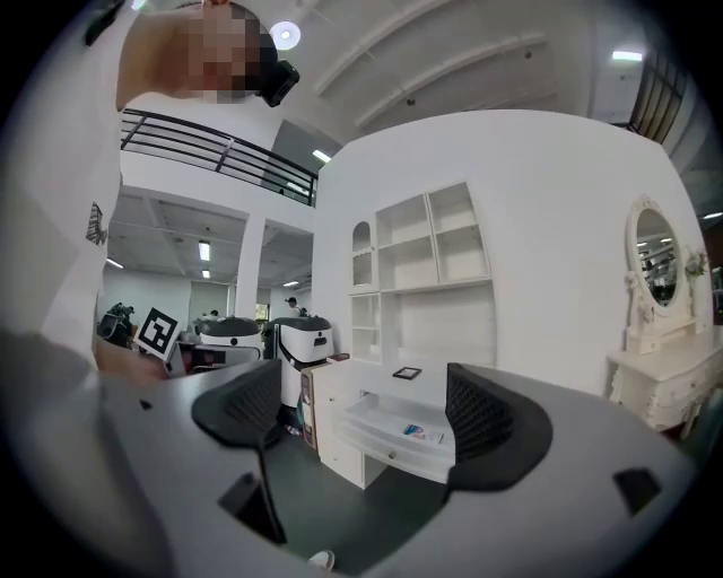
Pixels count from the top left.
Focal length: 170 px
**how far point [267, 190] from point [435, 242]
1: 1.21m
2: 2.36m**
2

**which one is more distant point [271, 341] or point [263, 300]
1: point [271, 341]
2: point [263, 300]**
2

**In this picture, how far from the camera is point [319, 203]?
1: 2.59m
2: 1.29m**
1

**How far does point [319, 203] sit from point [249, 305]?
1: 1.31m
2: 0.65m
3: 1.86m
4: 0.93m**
3

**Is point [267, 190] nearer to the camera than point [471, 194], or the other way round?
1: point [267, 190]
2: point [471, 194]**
2

